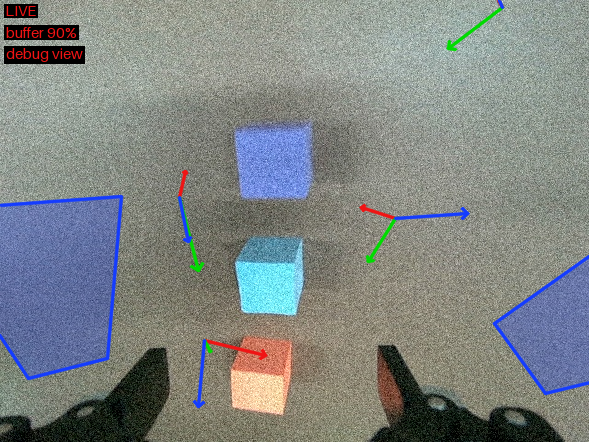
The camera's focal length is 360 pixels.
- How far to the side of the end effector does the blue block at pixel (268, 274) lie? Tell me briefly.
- About 1.5 centimetres to the left.
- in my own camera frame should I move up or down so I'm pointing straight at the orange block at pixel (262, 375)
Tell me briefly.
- Down, in the camera frame.
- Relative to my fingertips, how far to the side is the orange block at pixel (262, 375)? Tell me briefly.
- Just about 2.5 centimetres to the left.
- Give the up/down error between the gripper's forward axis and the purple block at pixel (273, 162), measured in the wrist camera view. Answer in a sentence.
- Shift 9.4 centimetres up to line up.
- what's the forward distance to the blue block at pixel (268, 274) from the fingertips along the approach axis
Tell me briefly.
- Approximately 18.1 centimetres.
